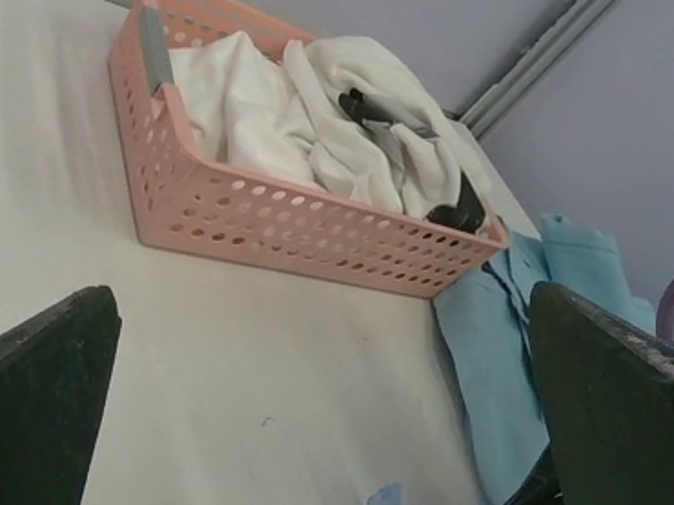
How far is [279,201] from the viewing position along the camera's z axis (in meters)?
0.43

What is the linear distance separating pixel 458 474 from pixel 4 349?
16.34 inches

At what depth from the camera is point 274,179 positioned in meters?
0.42

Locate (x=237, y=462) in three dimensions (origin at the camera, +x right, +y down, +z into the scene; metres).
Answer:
(-0.052, 0.109, 0.377)

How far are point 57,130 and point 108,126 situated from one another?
0.04 meters

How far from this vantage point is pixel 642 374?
96 millimetres

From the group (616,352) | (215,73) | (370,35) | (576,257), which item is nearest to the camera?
(616,352)

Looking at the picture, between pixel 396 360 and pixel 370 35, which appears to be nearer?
pixel 396 360

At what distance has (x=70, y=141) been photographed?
453 millimetres

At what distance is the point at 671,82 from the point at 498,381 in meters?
0.48

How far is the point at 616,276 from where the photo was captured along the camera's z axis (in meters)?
0.66

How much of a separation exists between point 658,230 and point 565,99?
8.24 inches

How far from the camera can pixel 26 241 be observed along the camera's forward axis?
0.38 meters

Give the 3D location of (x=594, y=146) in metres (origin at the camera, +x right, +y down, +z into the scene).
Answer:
(0.316, -0.130, 0.866)

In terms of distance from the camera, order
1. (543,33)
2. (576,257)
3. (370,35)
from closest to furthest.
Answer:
(576,257) < (370,35) < (543,33)

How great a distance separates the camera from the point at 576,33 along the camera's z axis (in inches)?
34.94

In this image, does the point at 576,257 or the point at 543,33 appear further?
the point at 543,33

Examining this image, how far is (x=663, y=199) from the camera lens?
802 mm

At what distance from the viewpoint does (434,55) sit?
0.88 metres

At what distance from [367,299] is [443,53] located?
458 millimetres

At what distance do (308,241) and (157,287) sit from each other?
0.11m

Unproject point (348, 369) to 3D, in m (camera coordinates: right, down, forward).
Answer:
(0.008, 0.077, 0.480)
